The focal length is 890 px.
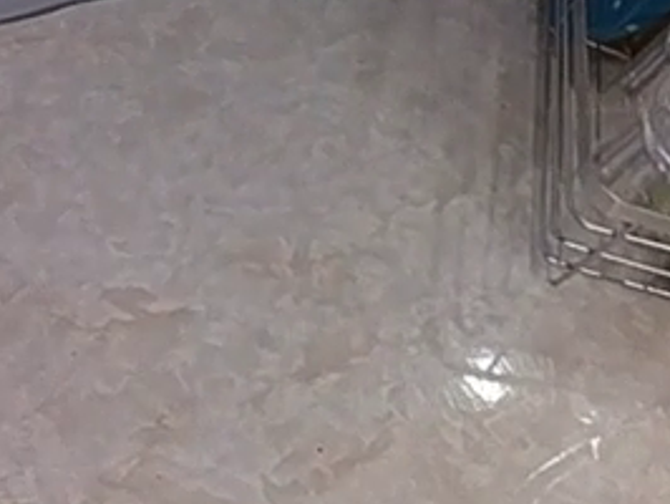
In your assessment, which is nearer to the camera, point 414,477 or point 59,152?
point 414,477

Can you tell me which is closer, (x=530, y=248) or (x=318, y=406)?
(x=318, y=406)

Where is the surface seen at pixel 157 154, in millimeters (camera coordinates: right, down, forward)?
(-103, -54, 505)

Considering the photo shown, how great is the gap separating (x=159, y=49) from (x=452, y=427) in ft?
0.941

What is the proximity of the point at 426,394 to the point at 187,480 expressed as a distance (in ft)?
0.447

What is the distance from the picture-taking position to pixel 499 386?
1.596 ft

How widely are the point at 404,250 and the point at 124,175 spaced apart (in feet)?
0.543

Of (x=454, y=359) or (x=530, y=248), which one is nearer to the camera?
(x=454, y=359)

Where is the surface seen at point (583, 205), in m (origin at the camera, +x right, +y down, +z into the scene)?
(0.153, -0.028, 0.536)

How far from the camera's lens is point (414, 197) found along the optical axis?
0.536 m

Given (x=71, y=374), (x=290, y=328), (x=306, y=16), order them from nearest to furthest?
(x=71, y=374) < (x=290, y=328) < (x=306, y=16)

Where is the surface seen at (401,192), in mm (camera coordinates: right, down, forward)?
(40, -36, 535)

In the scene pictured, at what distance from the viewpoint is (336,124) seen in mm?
547

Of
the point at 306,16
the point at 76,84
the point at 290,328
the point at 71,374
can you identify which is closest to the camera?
the point at 71,374

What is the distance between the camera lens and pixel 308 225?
0.508 metres

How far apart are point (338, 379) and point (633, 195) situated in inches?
7.34

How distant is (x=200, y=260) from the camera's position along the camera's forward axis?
18.91 inches

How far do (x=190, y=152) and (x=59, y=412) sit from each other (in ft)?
0.564

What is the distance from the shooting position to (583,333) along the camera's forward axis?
0.517 metres

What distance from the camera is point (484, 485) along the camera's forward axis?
456mm

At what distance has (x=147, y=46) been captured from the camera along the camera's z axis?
54.0 cm

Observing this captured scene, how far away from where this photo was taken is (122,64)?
0.529 metres

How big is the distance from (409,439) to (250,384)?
8.7 cm
